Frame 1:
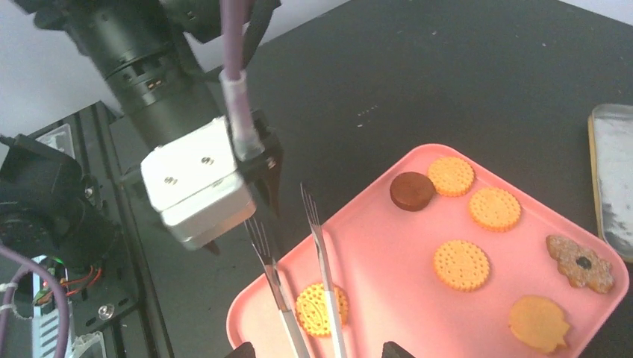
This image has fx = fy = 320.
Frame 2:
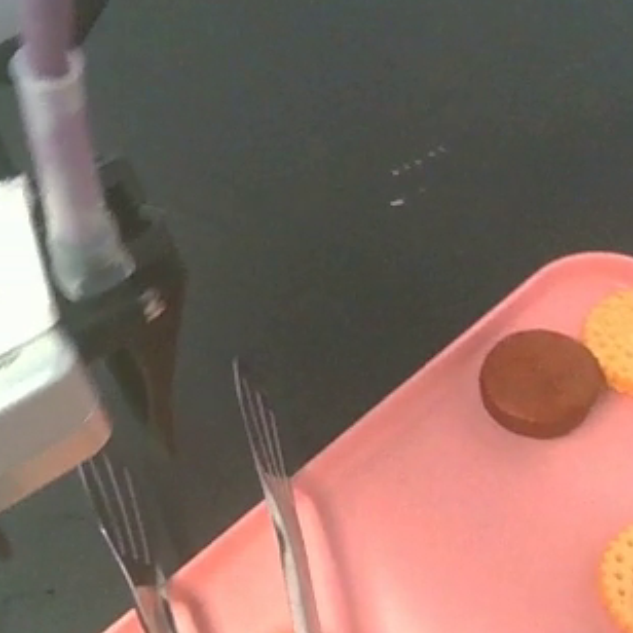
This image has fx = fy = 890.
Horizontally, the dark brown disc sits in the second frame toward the right.
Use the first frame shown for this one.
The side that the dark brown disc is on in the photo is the right.
